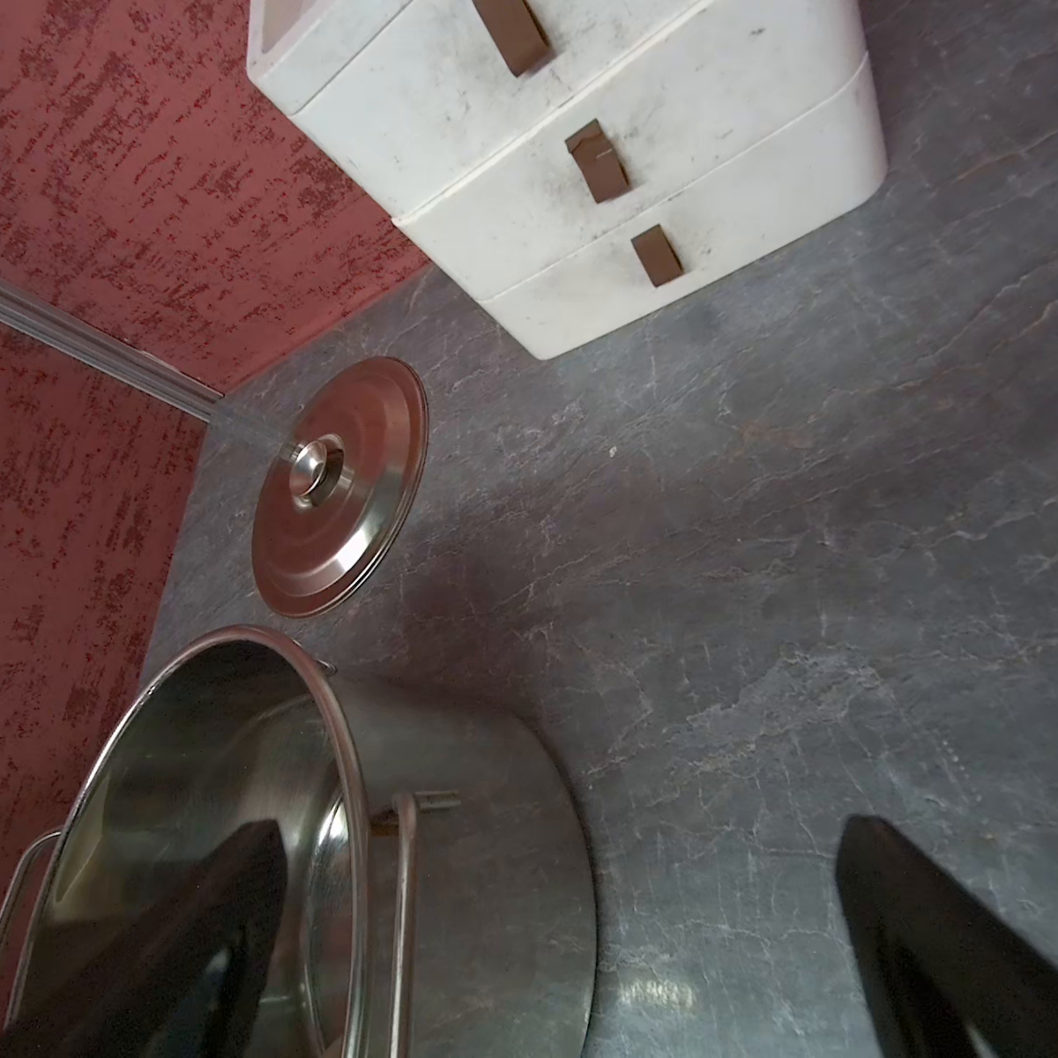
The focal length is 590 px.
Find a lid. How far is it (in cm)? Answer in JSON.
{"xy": [342, 482], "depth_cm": 57.2}
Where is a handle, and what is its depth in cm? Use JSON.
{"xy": [442, 799], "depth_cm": 24.8}
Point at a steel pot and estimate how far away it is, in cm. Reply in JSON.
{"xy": [459, 909], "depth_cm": 24.0}
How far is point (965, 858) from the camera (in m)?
0.242
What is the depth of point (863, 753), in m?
0.273
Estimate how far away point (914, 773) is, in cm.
26.0
